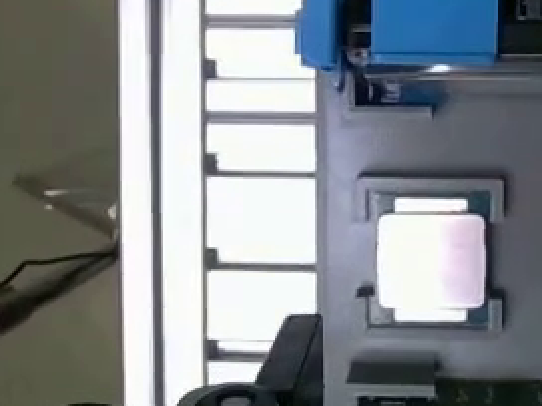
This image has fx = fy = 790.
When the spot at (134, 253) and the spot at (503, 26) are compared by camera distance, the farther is the spot at (134, 253).
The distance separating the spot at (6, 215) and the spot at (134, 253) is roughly one hundred two centimetres.
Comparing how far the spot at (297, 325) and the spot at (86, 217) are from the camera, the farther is the spot at (86, 217).
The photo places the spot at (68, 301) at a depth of one hundred thirty-one centimetres.
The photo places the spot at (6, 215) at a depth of one hundred thirty centimetres.
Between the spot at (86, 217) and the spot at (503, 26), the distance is one hundred sixteen centimetres.
